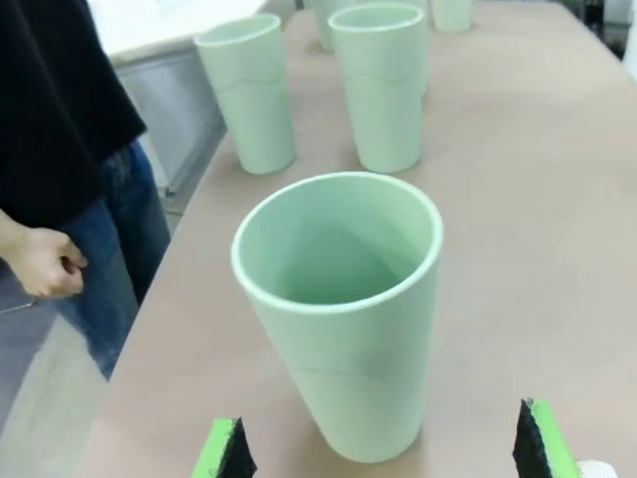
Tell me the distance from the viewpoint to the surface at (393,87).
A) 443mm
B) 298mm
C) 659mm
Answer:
A
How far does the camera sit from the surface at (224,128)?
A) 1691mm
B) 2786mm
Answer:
B
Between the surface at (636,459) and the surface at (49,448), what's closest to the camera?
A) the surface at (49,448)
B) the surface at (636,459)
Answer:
B
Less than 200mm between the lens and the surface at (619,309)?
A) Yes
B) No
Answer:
B
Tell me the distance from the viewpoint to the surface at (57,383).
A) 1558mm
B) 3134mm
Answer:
A
